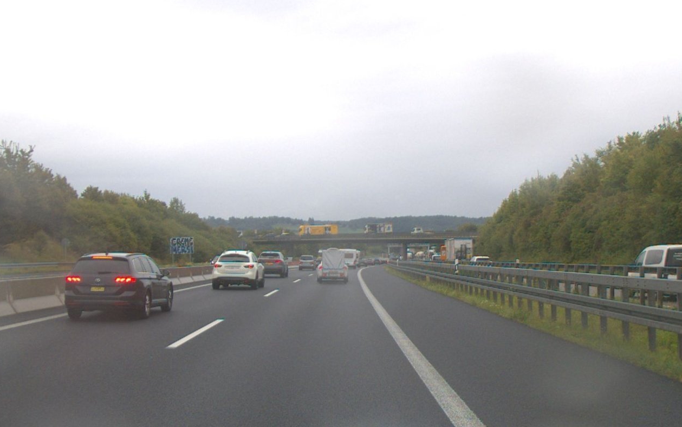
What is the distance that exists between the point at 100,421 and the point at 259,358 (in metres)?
5.02

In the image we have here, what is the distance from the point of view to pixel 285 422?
802 centimetres

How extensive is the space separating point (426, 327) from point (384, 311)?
5333mm

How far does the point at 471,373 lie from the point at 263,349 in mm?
3948

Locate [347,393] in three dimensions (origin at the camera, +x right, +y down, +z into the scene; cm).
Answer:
(7, 192, 979)

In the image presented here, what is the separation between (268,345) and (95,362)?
3208 millimetres

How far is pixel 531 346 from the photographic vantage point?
1491 cm

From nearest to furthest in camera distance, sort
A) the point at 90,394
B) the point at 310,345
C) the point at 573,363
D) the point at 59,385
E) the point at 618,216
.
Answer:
the point at 90,394 < the point at 59,385 < the point at 573,363 < the point at 310,345 < the point at 618,216

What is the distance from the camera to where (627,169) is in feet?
260

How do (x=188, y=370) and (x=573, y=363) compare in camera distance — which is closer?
(x=188, y=370)

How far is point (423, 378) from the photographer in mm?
10873

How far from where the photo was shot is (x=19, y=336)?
15.9 meters

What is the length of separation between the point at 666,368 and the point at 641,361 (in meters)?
1.02

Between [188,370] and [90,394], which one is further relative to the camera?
[188,370]

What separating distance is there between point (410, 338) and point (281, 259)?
1688 inches

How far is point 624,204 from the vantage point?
70353 mm

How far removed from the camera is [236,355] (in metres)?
13.3

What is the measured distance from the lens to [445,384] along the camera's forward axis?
10345mm

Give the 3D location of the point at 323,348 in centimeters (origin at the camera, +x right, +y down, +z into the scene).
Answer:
(-30, 212, 1433)

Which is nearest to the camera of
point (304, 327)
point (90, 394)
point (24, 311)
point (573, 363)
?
point (90, 394)

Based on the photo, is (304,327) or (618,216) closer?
(304,327)

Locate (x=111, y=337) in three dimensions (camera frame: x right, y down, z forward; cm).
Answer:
(-421, 217, 1608)

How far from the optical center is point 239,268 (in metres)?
37.0
